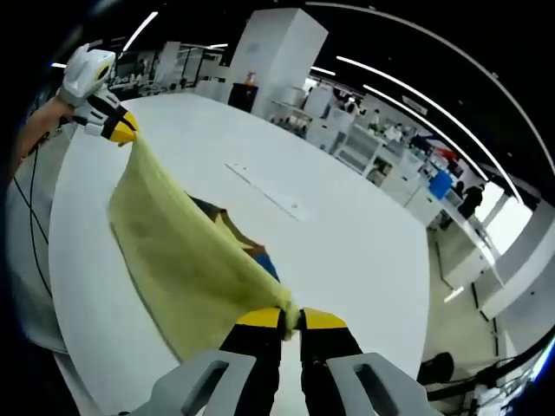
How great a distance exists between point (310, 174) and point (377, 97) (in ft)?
21.981

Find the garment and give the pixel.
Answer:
(251, 251)

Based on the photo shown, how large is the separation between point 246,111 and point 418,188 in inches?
102.64

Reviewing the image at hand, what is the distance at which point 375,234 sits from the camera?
524 mm

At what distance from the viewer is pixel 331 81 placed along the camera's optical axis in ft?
17.061

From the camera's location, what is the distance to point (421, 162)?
1.650 m

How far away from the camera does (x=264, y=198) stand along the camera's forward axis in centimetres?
45.8

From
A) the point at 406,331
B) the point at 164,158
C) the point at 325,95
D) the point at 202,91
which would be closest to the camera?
the point at 406,331

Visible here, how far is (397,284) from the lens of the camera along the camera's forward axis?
395mm

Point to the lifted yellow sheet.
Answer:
(182,260)

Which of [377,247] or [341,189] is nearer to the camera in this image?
[377,247]

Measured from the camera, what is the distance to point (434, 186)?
1774 millimetres

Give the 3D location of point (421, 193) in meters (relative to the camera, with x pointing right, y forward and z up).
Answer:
(1.567, 1.738, 0.347)

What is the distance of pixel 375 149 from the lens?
1817 millimetres

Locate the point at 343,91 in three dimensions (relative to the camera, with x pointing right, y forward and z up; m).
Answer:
(1.512, 3.880, 3.575)

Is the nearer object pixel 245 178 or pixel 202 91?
pixel 245 178

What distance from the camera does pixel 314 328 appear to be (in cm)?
8.0

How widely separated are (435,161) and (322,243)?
6245 millimetres

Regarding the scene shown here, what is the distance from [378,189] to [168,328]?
3.100 feet
